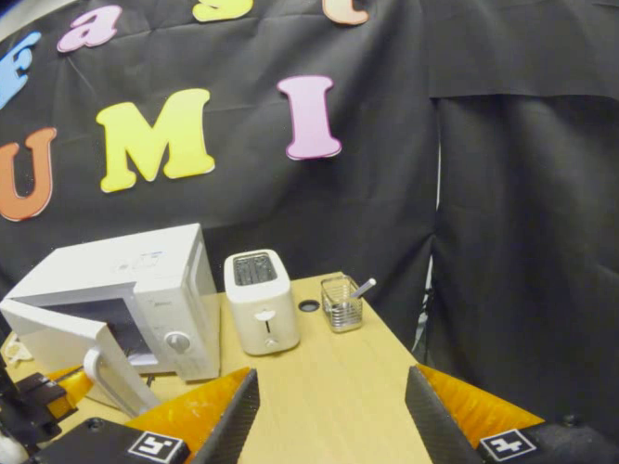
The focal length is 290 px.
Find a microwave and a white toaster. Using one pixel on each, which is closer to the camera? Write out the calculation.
Microwave: at (129, 281), depth ≈ 37.9 cm
White toaster: at (257, 284), depth ≈ 53.2 cm
Compare the depths: 37.9 < 53.2
Closer to the camera: microwave
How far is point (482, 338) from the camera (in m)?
0.851
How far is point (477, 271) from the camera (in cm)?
83.6
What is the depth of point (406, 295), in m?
1.110
